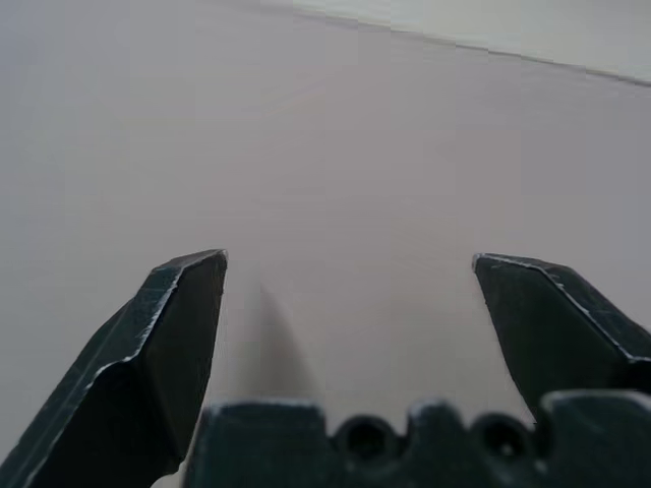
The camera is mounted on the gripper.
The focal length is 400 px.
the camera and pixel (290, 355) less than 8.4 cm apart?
no
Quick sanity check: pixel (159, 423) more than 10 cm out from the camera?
no
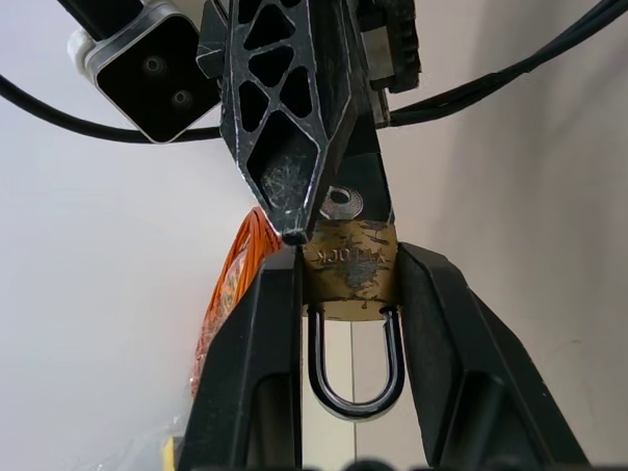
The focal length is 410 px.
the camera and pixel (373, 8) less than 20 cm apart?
yes
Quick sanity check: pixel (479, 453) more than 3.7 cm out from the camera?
yes
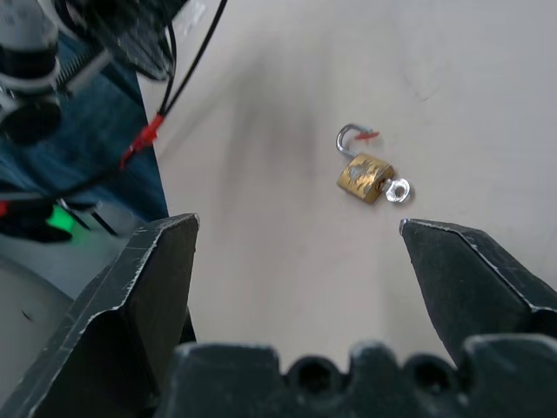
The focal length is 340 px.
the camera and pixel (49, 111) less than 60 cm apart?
yes
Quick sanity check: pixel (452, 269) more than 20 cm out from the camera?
no
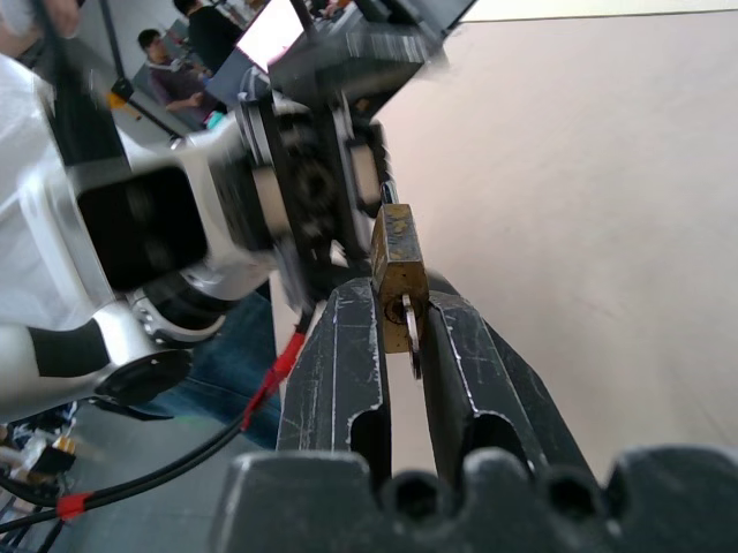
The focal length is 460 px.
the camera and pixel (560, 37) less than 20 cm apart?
no
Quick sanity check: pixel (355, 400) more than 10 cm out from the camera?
no
